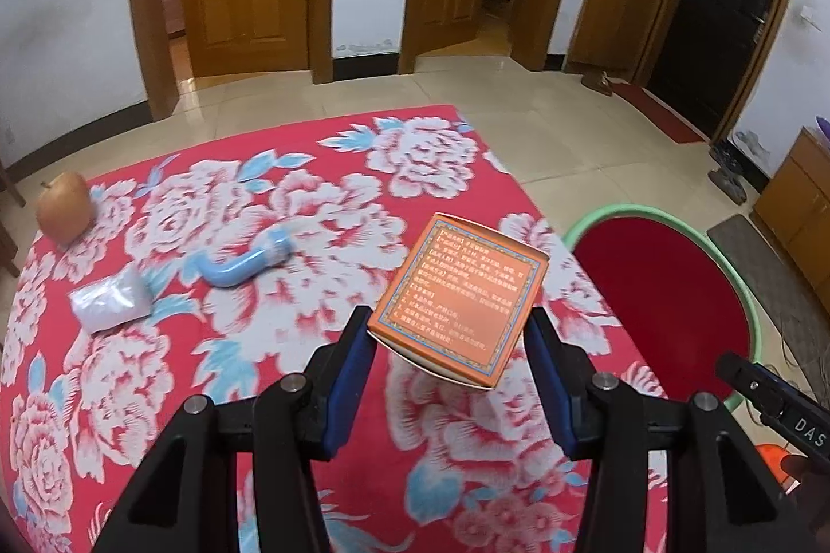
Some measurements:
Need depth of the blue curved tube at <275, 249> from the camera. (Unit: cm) roughly 21.2 cm
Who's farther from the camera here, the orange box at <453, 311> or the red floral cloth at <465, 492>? the red floral cloth
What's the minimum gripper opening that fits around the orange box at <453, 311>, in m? roughly 0.044 m
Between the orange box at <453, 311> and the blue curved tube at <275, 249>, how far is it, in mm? roughly 160 mm
